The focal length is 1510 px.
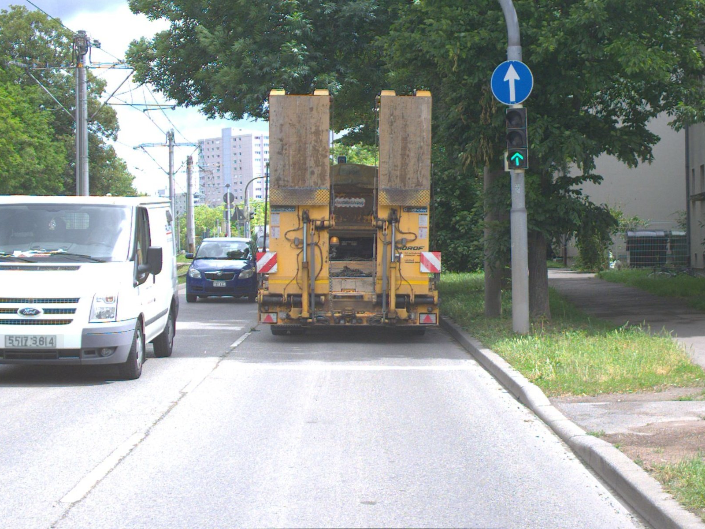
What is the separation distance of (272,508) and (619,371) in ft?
24.5

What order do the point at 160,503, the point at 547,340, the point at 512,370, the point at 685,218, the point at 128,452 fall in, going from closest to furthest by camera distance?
the point at 160,503
the point at 128,452
the point at 512,370
the point at 547,340
the point at 685,218

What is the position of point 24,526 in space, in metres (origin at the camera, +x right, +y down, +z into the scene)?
(-1.73, 1.37, 7.98)

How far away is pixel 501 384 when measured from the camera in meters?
15.6

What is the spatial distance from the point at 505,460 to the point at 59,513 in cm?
339

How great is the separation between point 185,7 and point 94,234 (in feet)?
44.5

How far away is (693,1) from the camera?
1952cm

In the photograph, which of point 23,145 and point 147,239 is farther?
point 23,145

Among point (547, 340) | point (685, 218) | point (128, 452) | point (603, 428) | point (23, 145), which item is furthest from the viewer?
point (23, 145)

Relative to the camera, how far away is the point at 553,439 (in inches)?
452

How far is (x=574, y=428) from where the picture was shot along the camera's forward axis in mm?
11692

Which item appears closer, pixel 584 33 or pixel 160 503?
pixel 160 503

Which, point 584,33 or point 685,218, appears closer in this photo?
point 584,33

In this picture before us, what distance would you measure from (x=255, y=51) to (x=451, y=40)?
7.08 m

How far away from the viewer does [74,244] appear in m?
17.3

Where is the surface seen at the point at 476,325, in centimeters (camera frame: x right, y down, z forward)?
(188, 92, 2287)

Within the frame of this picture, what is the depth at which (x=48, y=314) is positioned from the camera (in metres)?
15.4

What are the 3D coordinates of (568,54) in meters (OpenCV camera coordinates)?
(2.95, -2.85, 20.62)

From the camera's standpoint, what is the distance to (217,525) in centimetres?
812

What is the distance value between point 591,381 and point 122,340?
4.78 meters

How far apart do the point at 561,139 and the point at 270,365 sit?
6.05 metres

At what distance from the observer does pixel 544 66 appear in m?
23.2

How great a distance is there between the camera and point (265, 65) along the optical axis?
2741 cm
